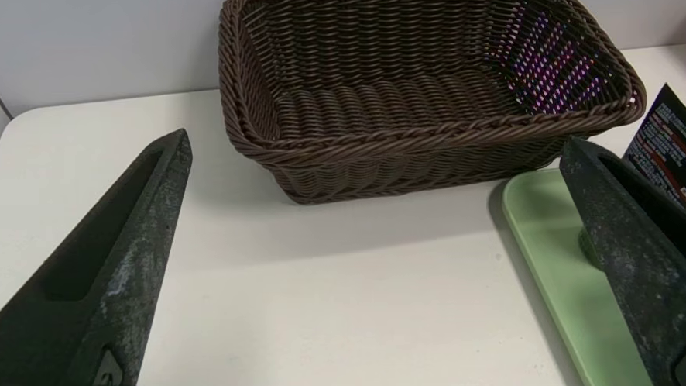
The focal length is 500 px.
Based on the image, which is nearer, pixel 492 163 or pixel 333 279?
pixel 333 279

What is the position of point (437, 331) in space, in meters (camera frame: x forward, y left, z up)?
(0.340, -0.063, -0.092)

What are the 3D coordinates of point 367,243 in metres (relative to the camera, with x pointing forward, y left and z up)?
(0.384, -0.018, -0.038)

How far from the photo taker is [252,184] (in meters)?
0.42

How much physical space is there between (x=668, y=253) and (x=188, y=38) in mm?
444

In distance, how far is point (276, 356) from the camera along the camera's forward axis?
1.082 feet

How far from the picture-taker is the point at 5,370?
0.208 ft

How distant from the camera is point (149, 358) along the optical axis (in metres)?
0.33

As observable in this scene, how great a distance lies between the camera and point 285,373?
12.70 inches

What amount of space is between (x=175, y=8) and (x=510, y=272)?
35.2 centimetres

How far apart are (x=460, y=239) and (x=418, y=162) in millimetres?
71

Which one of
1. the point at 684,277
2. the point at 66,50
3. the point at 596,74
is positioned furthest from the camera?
the point at 66,50

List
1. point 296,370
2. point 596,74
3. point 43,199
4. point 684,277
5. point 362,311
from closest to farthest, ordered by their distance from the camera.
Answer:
point 684,277
point 296,370
point 362,311
point 596,74
point 43,199

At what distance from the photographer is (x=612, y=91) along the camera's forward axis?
362 millimetres

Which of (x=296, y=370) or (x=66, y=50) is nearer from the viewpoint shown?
(x=296, y=370)

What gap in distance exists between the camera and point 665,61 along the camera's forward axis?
533mm

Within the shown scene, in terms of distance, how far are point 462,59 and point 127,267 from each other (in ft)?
1.52

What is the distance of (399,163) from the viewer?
36.3 cm

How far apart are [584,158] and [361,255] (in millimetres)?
276

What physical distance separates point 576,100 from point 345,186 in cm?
20.0

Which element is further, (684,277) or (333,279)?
(333,279)

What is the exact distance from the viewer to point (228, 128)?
321mm

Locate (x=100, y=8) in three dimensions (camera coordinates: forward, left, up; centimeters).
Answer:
(41.5, 20.8, 15.8)
